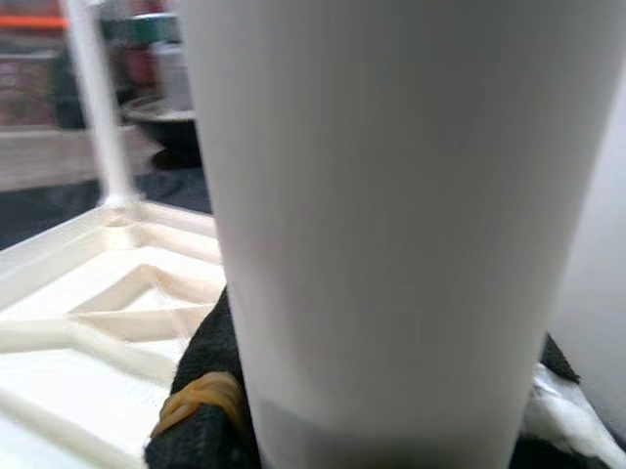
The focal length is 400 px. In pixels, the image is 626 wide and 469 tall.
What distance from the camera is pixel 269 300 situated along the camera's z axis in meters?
0.06

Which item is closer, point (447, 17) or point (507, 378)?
point (447, 17)

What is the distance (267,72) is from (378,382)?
0.05 m

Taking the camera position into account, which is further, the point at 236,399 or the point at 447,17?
the point at 236,399

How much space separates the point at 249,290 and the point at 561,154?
1.85 inches

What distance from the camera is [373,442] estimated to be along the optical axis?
0.07 meters

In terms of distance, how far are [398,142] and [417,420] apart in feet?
0.15

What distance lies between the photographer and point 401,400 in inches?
2.42

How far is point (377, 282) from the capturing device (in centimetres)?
5.3

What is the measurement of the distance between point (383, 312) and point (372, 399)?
0.02 m

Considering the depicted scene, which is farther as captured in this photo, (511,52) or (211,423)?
(211,423)

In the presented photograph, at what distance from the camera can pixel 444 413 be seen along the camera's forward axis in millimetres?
63

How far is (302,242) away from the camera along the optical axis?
0.177ft

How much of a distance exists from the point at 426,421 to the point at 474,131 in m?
0.05

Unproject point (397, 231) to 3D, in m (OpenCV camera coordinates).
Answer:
(0.011, 0.000, 0.050)

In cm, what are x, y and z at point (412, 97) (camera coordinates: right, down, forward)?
(1.1, -1.5, 4.4)

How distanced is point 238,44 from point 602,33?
41 millimetres

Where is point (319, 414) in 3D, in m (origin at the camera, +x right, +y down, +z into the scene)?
(0.001, 0.031, 0.065)

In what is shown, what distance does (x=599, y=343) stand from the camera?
320 millimetres

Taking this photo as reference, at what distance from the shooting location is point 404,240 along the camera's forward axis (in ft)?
0.17

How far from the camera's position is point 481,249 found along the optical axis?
51 mm
